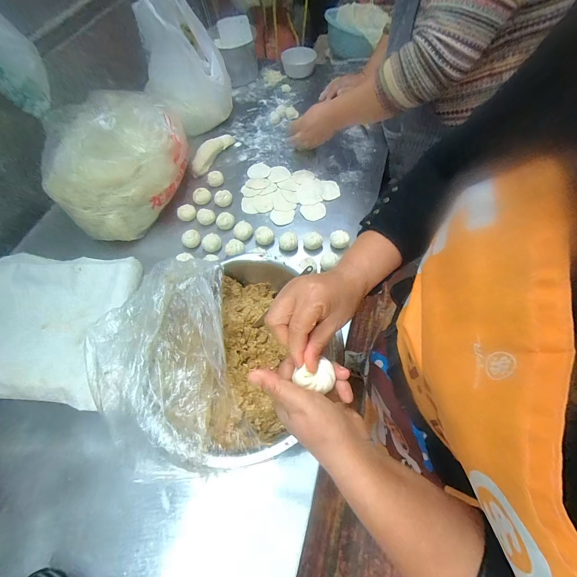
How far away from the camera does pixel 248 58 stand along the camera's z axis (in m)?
0.924

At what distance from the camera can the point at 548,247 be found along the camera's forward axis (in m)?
0.160

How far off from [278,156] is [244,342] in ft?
1.854

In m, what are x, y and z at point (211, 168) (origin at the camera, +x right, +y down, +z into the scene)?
(-0.204, -0.317, 0.739)

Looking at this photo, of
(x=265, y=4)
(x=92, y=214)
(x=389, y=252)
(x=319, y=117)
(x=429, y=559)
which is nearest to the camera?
(x=429, y=559)

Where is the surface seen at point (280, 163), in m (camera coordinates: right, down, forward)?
(-0.021, -0.347, 0.772)

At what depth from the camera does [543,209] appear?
165 millimetres

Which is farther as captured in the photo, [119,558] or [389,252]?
[119,558]

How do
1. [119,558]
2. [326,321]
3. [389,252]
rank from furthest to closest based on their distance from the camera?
[119,558] > [389,252] > [326,321]

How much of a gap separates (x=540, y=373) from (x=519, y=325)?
2.9 cm

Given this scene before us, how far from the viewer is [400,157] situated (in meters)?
0.757

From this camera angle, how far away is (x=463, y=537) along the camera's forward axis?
7.68 inches

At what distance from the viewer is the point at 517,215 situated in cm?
17.7

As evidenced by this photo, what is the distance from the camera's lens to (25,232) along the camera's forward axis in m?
0.666

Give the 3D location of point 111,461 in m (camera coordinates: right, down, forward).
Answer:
(-0.283, 0.277, 0.446)

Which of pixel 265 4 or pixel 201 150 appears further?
pixel 265 4

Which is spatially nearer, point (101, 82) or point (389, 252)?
point (389, 252)

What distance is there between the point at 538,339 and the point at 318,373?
0.168 meters

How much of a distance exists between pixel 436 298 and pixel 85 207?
0.647 meters

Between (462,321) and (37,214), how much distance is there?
36.21 inches

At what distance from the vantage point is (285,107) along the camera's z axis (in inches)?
33.84

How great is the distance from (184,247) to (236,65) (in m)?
0.673

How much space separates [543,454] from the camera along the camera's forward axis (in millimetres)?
127
